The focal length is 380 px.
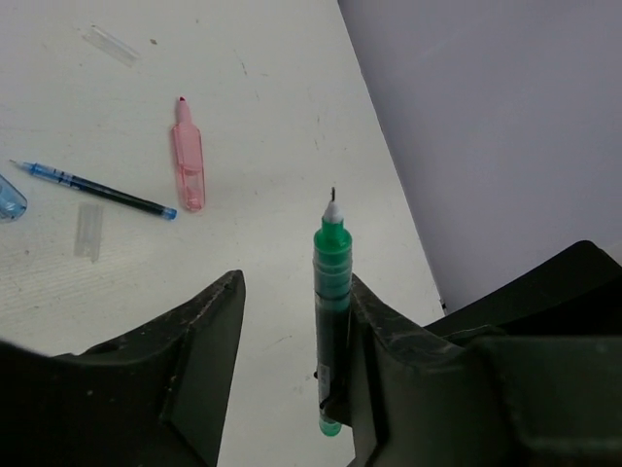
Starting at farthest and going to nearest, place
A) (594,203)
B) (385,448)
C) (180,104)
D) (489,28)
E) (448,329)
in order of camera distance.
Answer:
(489,28) → (594,203) → (180,104) → (448,329) → (385,448)

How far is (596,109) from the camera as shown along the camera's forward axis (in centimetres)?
51.4

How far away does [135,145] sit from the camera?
33.6 cm

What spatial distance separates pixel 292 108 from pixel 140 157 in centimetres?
23.0

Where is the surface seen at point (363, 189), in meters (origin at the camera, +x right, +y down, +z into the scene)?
(0.090, -0.071, 0.569)

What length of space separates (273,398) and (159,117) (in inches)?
11.45

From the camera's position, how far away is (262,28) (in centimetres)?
50.2

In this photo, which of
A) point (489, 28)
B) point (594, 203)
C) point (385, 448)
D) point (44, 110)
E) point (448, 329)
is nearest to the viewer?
point (385, 448)

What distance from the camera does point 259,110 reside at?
1.500ft

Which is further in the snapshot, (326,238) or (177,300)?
(177,300)

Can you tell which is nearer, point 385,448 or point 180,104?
point 385,448

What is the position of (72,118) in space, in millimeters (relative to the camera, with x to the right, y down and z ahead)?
(-186, -96, 304)

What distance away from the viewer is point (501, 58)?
572 millimetres

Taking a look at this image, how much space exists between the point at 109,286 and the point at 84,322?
0.031 meters

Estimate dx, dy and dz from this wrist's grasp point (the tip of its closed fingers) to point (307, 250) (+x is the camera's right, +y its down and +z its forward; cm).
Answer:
(1.0, -0.1, 30.4)

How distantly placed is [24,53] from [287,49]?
0.327 meters

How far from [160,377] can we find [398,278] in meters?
0.531

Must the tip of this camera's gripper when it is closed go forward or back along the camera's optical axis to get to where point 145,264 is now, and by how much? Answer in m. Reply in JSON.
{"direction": "forward", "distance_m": 0.167}

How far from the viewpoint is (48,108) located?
0.962 feet

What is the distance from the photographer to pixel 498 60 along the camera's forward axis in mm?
575

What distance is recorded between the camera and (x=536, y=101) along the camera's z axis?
554mm

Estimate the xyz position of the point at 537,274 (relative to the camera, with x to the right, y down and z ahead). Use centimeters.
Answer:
(9.6, 1.5, 15.5)

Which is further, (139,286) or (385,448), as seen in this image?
(139,286)

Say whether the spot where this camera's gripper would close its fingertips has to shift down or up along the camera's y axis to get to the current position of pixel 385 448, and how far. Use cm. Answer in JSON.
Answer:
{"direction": "down", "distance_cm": 2.6}

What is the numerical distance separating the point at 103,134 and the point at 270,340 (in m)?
0.242

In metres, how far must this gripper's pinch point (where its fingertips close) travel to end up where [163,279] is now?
0.209

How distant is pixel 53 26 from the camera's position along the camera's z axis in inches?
12.29
